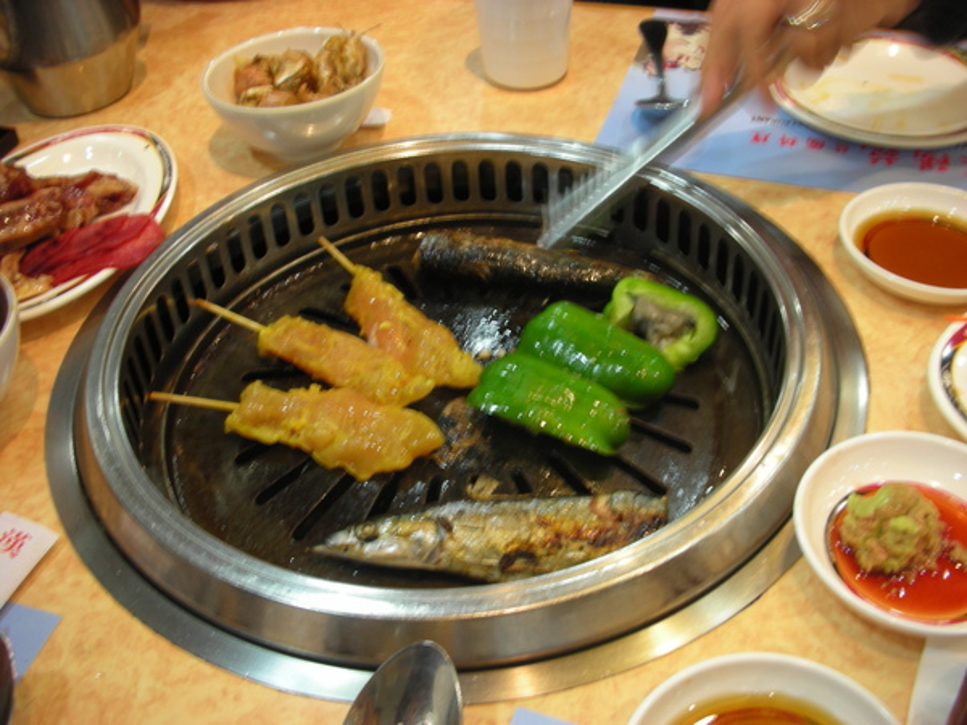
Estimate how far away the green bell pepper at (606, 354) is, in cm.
50.3
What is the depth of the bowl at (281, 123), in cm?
62.7
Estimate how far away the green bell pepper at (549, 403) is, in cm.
48.0
